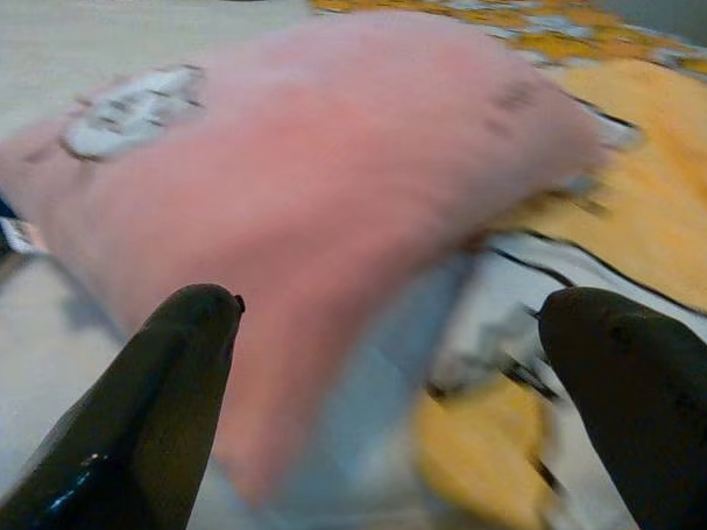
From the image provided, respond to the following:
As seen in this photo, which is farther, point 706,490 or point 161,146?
point 161,146

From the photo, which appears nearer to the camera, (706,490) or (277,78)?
(706,490)

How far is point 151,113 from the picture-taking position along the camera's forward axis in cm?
25.1

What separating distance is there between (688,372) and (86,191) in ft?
0.828

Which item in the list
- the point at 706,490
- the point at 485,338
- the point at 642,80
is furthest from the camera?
the point at 642,80

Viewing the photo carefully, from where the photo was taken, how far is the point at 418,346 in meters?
0.292

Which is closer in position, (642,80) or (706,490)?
(706,490)

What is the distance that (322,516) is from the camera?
278mm

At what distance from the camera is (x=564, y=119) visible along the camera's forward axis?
341mm

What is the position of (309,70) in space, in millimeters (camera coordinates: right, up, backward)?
(-25, 110, -267)

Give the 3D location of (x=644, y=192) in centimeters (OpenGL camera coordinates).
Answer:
(24.6, 6.1, -39.7)

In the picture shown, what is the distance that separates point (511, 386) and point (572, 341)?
0.651 ft

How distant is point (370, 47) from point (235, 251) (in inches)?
6.81

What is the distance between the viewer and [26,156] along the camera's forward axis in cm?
26.4

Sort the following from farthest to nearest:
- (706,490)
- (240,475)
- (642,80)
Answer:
(642,80), (240,475), (706,490)

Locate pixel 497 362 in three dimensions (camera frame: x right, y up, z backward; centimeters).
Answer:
(8.6, -5.8, -28.1)

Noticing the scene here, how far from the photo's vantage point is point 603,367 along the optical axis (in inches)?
3.20

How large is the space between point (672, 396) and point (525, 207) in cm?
31.5

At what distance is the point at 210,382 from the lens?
0.082 m

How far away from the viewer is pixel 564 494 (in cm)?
25.7

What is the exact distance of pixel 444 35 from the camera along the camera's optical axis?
327mm

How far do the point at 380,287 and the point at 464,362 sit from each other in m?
0.093

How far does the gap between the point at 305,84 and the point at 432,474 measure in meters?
0.225
